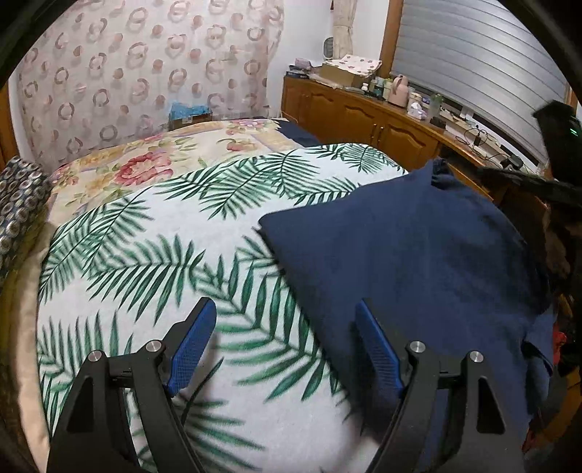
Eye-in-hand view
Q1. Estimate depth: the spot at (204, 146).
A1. 34.6in

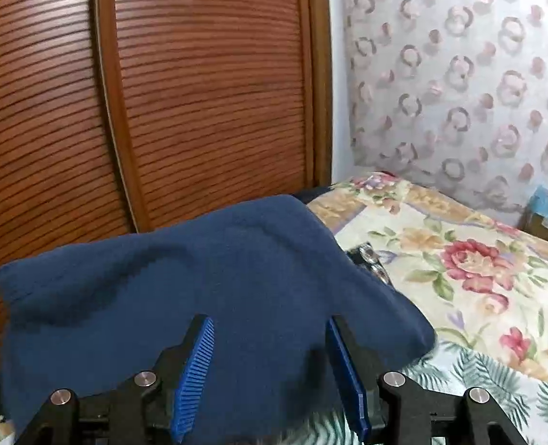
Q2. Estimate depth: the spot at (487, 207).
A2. 54.7in

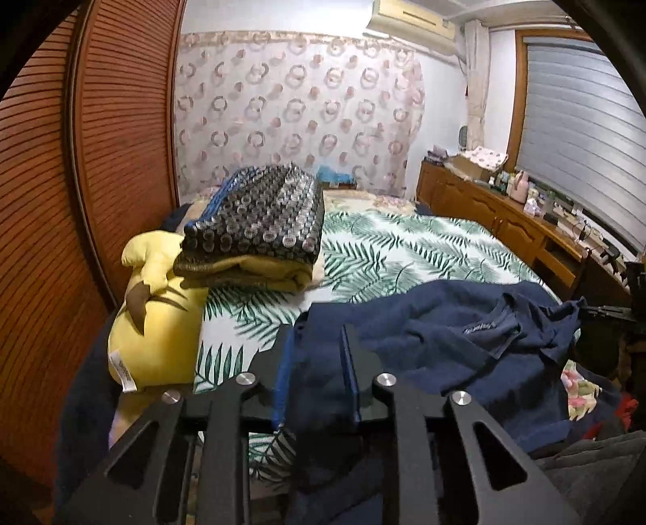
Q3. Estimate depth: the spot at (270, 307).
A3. 11.5in

